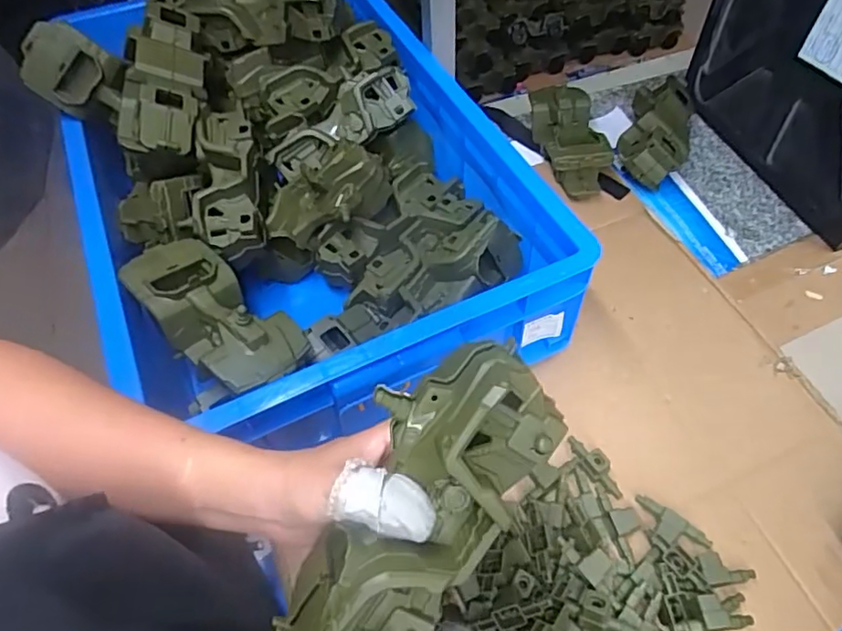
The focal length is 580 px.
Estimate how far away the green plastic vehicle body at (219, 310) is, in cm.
48.8
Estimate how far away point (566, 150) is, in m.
0.731
